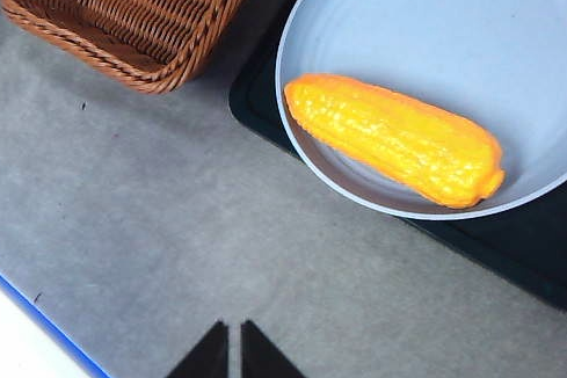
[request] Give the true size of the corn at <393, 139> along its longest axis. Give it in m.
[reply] 0.14 m.
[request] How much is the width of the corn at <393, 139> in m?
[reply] 0.05 m.
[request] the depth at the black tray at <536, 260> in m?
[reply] 0.29 m.
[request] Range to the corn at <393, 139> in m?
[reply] 0.29 m.
